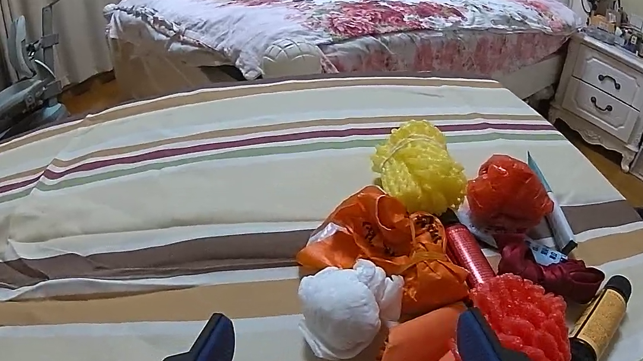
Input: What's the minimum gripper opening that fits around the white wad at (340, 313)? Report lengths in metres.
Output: Maybe 0.046 metres.
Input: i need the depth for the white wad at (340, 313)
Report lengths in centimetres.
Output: Estimated at 14.9 centimetres.
